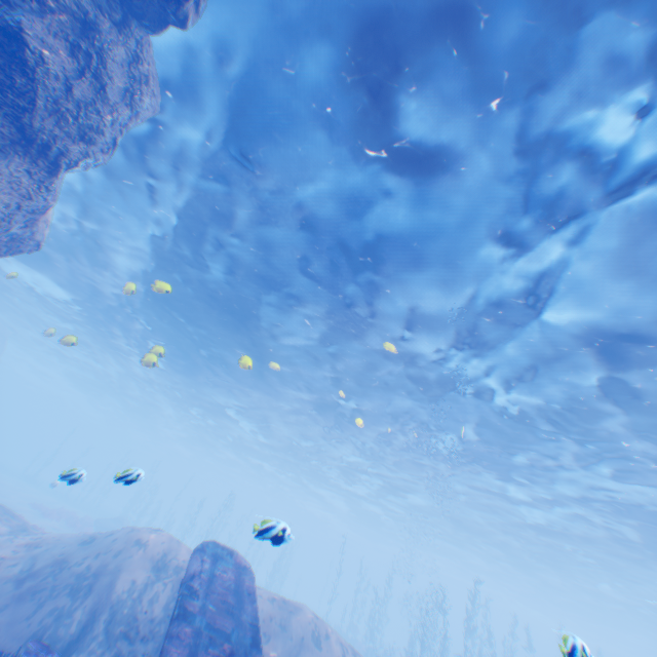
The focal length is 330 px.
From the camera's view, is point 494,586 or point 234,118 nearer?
point 234,118

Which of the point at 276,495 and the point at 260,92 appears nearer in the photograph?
the point at 260,92

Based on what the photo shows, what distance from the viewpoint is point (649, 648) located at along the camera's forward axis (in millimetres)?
46156

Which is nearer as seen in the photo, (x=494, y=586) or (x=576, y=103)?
(x=576, y=103)

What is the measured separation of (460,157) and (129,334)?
25.4 m

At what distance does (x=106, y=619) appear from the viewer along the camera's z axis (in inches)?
321

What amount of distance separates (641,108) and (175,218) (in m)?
13.7

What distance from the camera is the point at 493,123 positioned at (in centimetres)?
701

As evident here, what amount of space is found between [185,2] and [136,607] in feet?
46.1

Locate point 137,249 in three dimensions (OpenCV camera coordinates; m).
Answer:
(-9.15, -3.75, 15.70)

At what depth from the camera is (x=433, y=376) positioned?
1484 cm

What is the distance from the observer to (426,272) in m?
10.6

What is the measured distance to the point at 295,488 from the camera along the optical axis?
50.5 metres

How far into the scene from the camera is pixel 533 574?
37312mm

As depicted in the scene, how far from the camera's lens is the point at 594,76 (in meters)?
5.94

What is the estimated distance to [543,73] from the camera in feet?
20.2

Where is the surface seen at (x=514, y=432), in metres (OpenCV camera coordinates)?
(9.07, 5.07, 16.00)

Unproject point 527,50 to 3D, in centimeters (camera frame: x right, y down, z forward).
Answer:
(363, -508, 600)

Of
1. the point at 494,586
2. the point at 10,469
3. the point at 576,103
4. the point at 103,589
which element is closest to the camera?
the point at 576,103

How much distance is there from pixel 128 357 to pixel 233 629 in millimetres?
27842

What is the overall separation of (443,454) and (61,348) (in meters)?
40.3

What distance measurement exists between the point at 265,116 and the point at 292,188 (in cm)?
197

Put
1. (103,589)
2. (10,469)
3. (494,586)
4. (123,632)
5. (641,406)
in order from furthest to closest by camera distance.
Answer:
(494,586) → (10,469) → (641,406) → (103,589) → (123,632)
